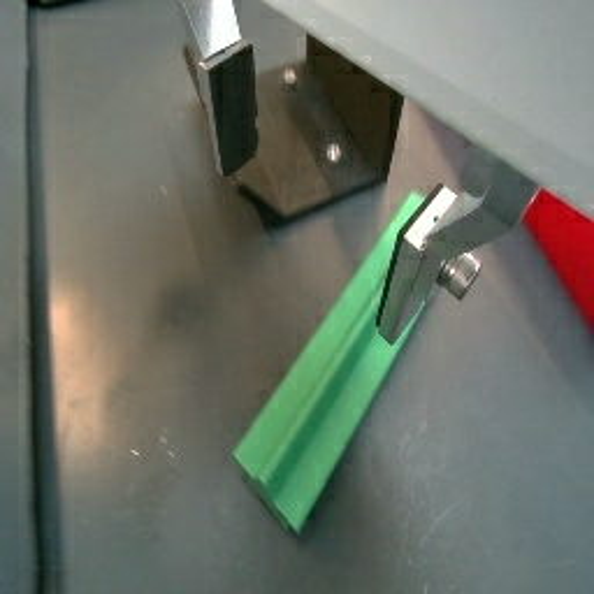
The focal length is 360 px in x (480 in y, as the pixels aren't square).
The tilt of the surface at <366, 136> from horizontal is 88°.
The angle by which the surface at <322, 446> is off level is 1°.
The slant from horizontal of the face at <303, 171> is 0°.
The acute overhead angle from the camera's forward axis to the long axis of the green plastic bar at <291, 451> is 38°.
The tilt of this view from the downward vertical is 34°.
